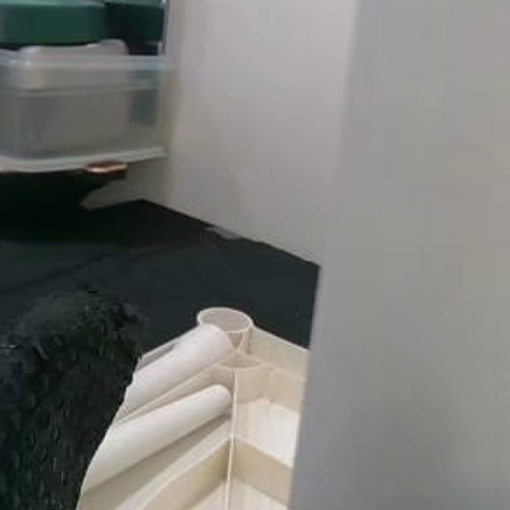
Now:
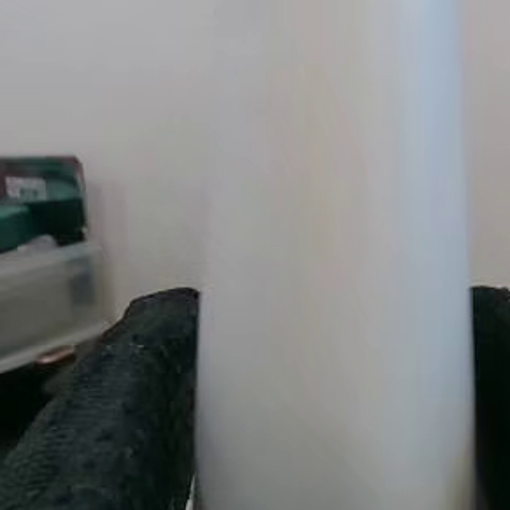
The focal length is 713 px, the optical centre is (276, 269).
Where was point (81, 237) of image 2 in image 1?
[154, 51]
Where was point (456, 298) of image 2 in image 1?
moved
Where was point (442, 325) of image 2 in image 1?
moved
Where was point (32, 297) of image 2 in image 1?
[92, 100]
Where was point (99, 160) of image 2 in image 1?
out of view
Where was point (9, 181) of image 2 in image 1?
out of view
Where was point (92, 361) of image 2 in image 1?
on the gripper
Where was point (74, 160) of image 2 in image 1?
out of view
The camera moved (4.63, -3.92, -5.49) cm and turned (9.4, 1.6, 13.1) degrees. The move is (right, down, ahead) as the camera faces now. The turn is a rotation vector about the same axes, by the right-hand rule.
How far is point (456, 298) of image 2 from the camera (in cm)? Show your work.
Same point in image 1: it moved, so can't triangulate
Depth: about 7.8 cm
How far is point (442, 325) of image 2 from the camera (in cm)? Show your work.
Same point in image 1: it moved, so can't triangulate
Depth: about 7.6 cm
